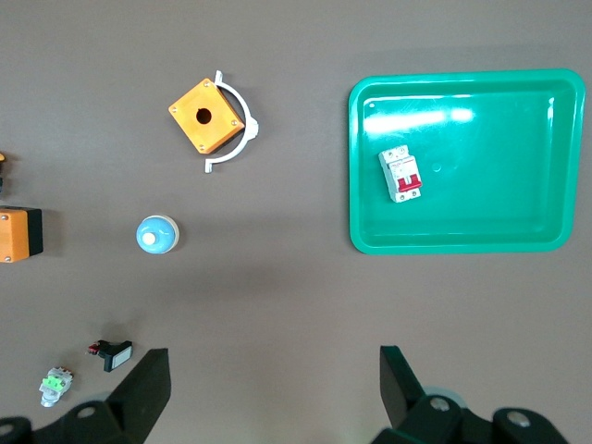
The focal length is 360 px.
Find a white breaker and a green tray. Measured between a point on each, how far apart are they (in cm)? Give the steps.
White breaker: pixel (400, 166), depth ≈ 49.3 cm
Green tray: pixel (492, 138), depth ≈ 53.7 cm
Gap in the image plane ≈ 16.1 cm
Depth gap = 53.7 - 49.3 = 4.4 cm
Total distance = √(gap in the image plane² + depth gap²) = √(16.1² + 4.4²) = 16.7 cm
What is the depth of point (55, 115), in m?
0.57
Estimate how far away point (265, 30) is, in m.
0.53
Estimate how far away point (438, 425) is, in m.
0.10
